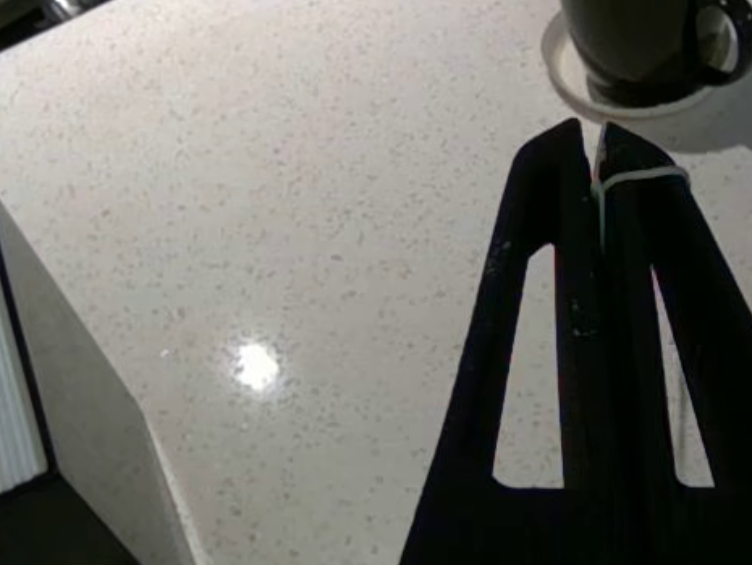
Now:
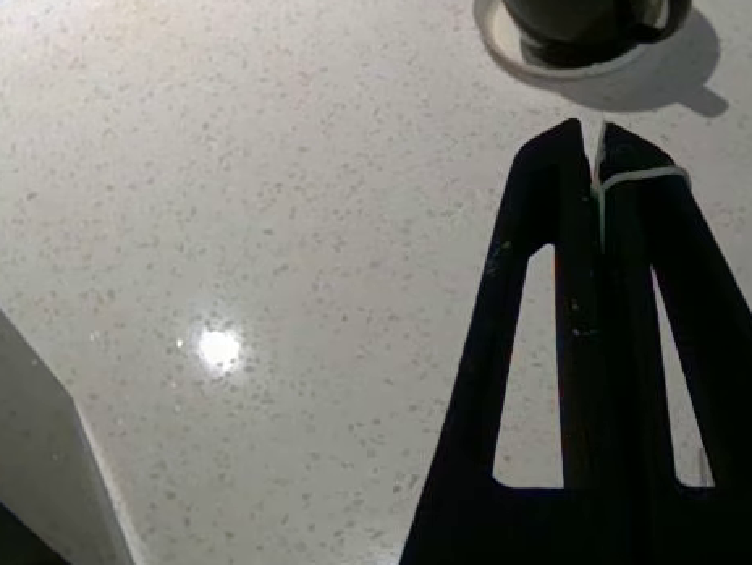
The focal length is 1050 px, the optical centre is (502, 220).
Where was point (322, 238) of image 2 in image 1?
[389, 265]
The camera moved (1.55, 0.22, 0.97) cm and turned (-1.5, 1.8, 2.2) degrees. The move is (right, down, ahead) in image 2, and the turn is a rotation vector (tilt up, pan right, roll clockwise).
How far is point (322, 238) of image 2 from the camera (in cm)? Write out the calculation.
Same point in image 1: (389, 265)
Lens distortion: small
With the camera's turn undone = (389, 265) rotated by (1.5, -1.8, -2.2) degrees = (357, 243)
Disparity in x = 357 - 322 = 35 px
Pixels from centre = 357 - 502 = -145 px
Depth = (focal length × move right - pixels from centre × move ahead) / disparity = (1050 × 1.55 - (-145) × 0.97) / 35 = (1627.5 - (-140.65)) / 35 = 1768.15 / 35 = 50.5 cm
